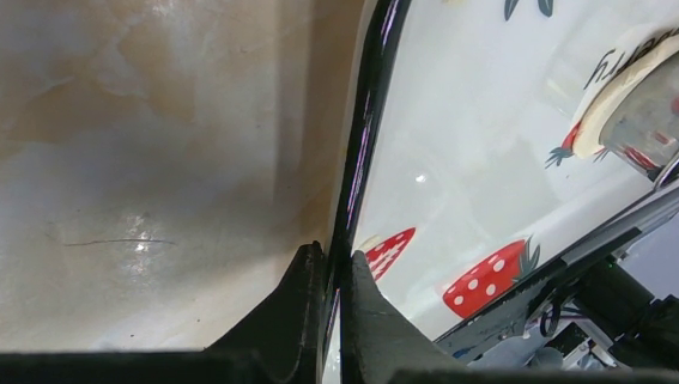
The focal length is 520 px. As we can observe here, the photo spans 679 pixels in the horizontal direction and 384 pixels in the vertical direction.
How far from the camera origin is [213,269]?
0.134 m

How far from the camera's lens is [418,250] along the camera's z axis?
0.211 meters

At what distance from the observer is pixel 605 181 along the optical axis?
1.083ft

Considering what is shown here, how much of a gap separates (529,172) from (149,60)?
0.186m

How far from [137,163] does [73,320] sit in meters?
0.045

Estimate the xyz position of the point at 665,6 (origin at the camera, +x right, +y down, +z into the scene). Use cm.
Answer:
(11.8, -6.7, 18.8)

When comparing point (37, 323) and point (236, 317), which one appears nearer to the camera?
point (37, 323)

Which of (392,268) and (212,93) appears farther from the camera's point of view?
(392,268)

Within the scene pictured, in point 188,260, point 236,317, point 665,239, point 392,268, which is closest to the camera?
point 188,260

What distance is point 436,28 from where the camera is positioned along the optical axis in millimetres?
117

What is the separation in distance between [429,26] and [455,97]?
3.2 centimetres

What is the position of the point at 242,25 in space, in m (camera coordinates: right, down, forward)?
(-0.017, -0.028, 0.088)

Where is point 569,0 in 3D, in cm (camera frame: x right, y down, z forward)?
(6.3, -5.3, 14.3)

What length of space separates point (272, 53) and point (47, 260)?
0.059 metres

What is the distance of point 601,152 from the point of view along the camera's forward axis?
276mm

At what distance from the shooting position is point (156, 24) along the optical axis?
78mm

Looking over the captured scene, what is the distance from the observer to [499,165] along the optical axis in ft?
0.656

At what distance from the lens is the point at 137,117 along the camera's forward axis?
0.088m

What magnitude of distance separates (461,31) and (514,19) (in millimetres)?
19

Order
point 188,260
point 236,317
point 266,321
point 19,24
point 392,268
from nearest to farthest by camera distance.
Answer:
1. point 19,24
2. point 266,321
3. point 188,260
4. point 236,317
5. point 392,268

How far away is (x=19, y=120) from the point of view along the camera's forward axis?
75 millimetres

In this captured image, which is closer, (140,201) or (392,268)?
(140,201)

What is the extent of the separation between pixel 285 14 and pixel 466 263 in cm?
20.3
